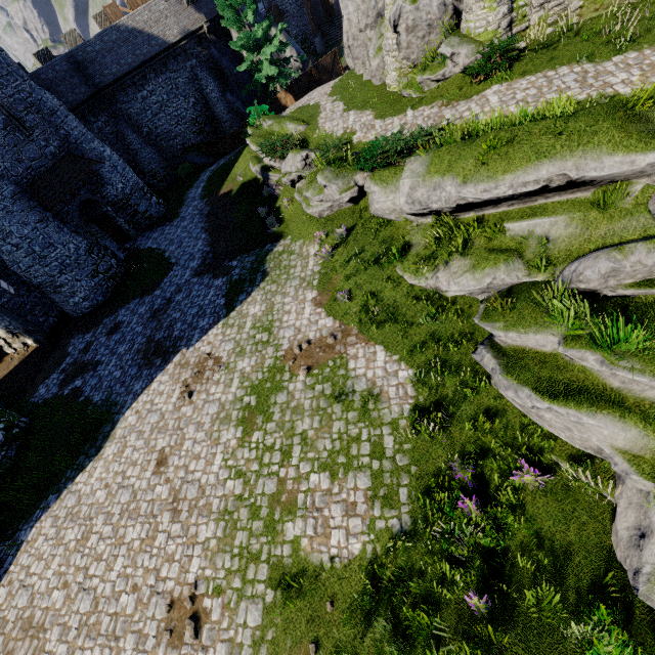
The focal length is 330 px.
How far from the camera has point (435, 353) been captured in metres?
9.91

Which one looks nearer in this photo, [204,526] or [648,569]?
[648,569]

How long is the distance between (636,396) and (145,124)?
37.1 m

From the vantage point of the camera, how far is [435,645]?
238 inches

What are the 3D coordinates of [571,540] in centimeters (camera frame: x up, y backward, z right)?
(-404, -621, 463)

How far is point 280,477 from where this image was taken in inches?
372

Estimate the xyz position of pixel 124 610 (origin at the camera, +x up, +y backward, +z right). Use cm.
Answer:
(-764, -884, -549)

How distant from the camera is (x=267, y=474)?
9.65m

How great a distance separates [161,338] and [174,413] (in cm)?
504

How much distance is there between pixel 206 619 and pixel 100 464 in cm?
752

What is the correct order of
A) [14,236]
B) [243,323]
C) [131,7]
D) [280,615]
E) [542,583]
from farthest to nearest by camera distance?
[131,7], [14,236], [243,323], [280,615], [542,583]

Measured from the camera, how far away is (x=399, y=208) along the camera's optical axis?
12.6 m

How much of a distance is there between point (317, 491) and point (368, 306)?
20.5 ft

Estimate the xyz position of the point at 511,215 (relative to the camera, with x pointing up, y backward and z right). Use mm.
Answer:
(3278, -9578, 5373)

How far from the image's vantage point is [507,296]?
8.89 metres

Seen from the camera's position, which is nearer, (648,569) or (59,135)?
(648,569)

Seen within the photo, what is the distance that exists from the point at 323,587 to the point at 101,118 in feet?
116

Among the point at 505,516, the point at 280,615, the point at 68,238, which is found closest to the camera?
the point at 505,516

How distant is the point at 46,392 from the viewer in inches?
687

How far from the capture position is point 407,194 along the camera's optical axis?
36.2ft

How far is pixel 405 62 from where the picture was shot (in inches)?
645

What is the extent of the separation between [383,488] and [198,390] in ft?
26.4
